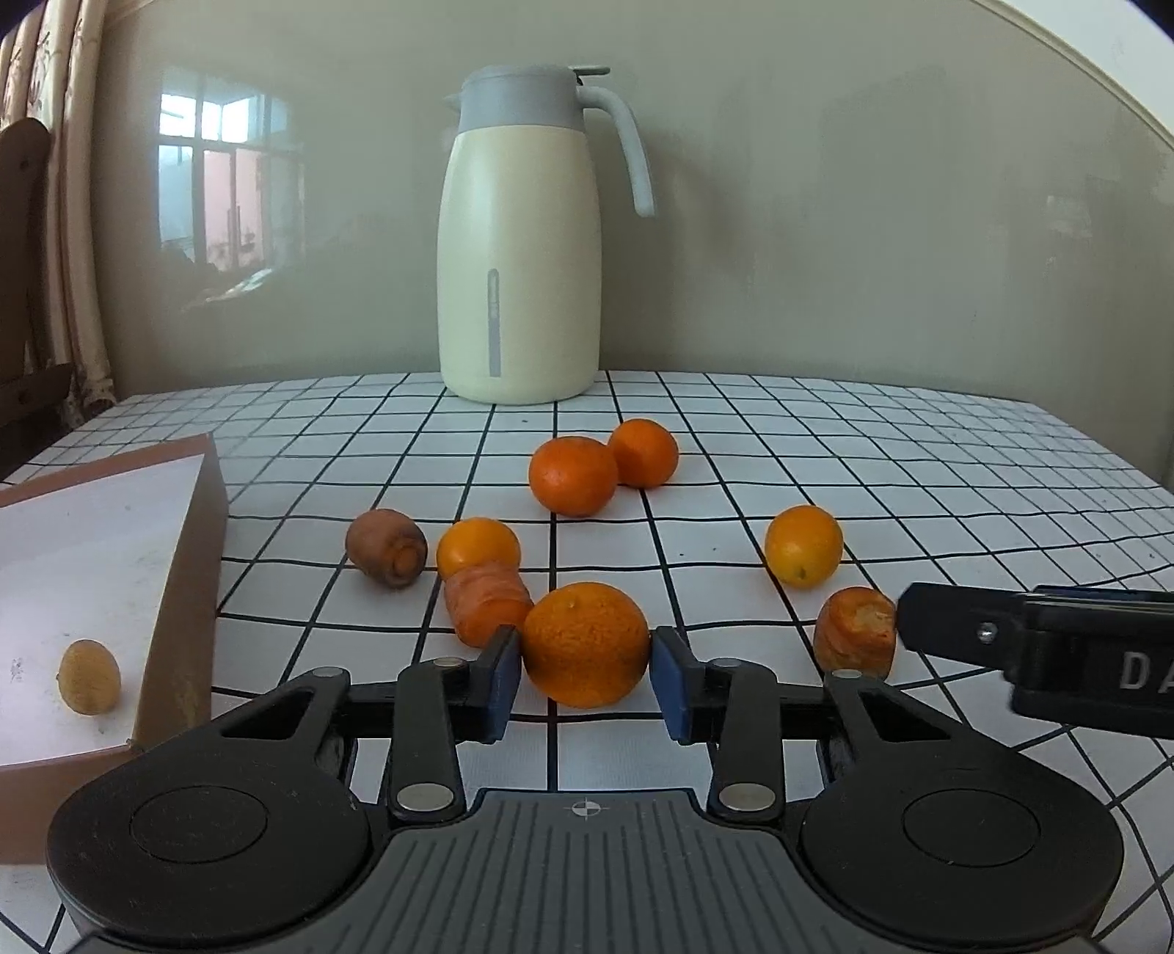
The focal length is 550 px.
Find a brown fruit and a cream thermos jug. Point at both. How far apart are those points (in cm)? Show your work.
Brown fruit: at (385, 544), depth ≈ 20.1 cm
Cream thermos jug: at (519, 279), depth ≈ 36.3 cm
Offset across the image ≈ 17.8 cm
Depth offset = 36.3 − 20.1 = 16.2 cm
Total distance = √(offset across the image² + depth offset²) = √(17.8² + 16.2²) = 24.1 cm
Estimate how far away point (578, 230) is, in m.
0.370
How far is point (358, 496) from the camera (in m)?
0.279
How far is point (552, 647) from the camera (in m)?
0.136
